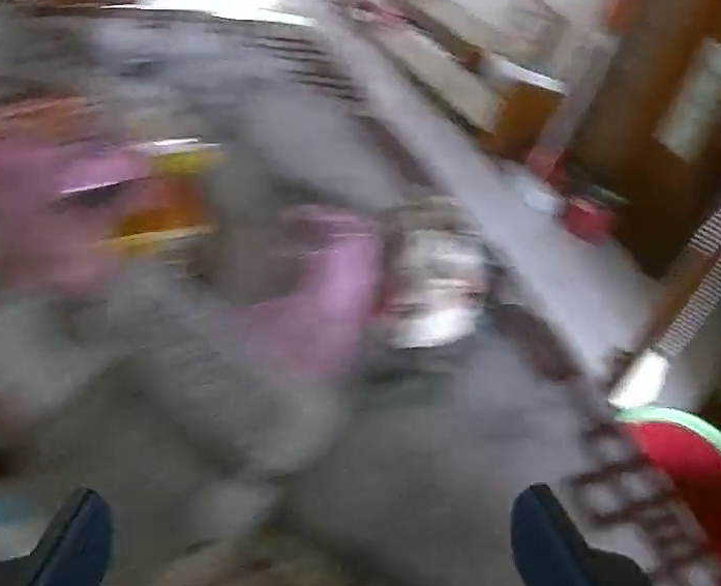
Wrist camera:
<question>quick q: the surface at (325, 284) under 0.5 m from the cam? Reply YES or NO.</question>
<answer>YES.</answer>
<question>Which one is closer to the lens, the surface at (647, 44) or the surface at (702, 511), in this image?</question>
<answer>surface at (702, 511)</answer>
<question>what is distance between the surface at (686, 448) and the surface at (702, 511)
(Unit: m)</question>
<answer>0.074</answer>
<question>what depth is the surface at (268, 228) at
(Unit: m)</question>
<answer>0.426</answer>
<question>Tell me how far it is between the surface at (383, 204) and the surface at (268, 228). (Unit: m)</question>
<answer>0.113</answer>
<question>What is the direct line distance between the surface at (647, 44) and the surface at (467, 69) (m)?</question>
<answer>0.872</answer>
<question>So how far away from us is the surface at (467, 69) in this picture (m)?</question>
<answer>2.829</answer>
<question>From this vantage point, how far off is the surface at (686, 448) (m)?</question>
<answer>0.555</answer>
